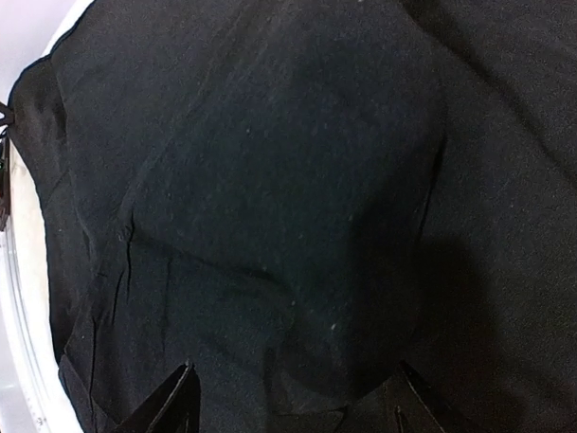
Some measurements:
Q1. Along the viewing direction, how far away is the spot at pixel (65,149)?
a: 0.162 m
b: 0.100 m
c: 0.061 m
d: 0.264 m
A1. d

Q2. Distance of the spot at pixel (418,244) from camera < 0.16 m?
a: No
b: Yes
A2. b

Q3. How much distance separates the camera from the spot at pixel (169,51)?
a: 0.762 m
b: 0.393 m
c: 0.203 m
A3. c

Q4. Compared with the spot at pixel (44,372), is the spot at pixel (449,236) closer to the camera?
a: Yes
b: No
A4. a

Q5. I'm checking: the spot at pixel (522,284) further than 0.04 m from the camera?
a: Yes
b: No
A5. a

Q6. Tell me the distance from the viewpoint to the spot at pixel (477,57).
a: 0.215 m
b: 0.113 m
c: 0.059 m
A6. b

